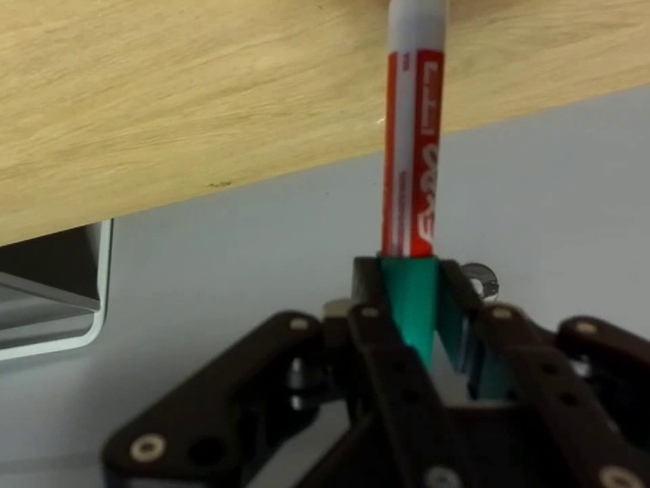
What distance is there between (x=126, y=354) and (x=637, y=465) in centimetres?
98.8

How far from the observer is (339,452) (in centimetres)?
8.5

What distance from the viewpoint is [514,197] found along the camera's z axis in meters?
0.742

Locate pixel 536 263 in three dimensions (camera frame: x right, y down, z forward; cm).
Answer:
(29.2, 2.8, 69.8)

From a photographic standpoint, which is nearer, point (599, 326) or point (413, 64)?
point (599, 326)

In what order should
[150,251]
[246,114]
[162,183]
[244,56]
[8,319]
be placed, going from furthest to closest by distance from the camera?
[8,319], [150,251], [162,183], [246,114], [244,56]

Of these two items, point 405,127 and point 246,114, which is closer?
point 405,127

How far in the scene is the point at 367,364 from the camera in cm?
9.8

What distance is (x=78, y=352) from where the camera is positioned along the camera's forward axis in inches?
39.05

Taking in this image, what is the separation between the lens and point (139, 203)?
0.568 metres

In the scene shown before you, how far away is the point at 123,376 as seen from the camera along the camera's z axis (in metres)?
0.935

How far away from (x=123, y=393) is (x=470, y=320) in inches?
36.64

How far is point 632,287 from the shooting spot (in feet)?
2.132

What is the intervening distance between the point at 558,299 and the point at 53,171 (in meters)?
0.631

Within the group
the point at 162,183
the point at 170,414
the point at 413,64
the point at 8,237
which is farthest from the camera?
the point at 8,237

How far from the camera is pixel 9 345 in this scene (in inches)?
41.39

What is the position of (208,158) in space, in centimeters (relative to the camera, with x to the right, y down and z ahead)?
(-11.8, -8.6, 49.7)

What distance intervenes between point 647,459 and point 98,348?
3.433ft

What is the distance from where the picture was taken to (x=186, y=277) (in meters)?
0.945

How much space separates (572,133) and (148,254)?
0.785 m

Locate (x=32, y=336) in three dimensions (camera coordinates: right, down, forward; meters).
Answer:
(-0.625, 0.198, 1.040)

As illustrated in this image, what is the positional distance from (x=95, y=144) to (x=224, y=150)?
0.388 ft

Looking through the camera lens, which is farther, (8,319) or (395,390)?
(8,319)
